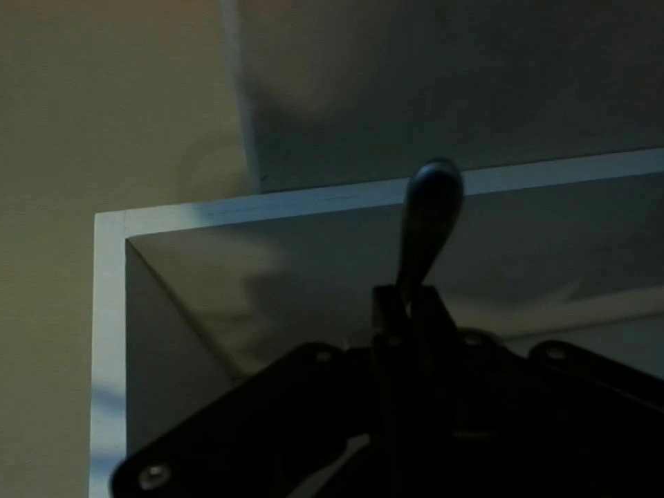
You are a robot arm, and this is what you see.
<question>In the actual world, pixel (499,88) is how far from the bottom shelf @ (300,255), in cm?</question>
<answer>Around 12.7cm.</answer>
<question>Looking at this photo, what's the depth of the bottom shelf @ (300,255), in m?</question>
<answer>Around 0.268m.</answer>
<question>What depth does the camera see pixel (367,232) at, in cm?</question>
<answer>Around 25.5cm.</answer>
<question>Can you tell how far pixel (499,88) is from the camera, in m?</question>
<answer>Around 0.191m.</answer>
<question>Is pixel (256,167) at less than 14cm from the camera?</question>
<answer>No.</answer>
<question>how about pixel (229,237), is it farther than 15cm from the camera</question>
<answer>Yes.</answer>
